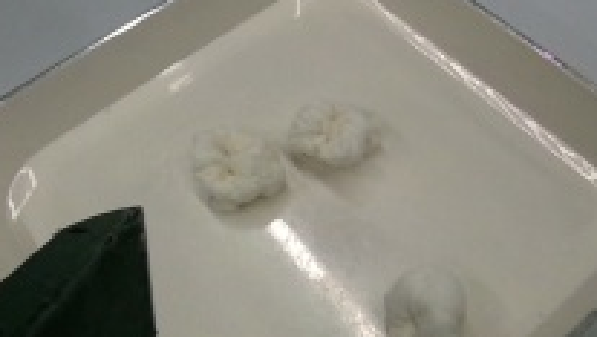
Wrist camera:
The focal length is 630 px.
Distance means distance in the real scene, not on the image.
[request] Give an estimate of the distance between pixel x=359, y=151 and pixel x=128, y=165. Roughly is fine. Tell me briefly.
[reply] ~7 cm
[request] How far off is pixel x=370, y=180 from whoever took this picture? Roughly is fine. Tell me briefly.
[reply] Close to 17 cm.
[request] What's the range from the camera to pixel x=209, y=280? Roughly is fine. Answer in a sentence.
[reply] I'd say 16 cm.
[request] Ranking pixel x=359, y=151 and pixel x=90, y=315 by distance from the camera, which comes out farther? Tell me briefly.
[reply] Looks like pixel x=359, y=151.
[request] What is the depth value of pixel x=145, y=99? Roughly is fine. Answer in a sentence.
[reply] That's 20 cm.
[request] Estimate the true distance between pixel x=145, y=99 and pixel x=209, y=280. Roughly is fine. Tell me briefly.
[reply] Around 7 cm.
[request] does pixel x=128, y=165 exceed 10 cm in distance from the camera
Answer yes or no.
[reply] Yes
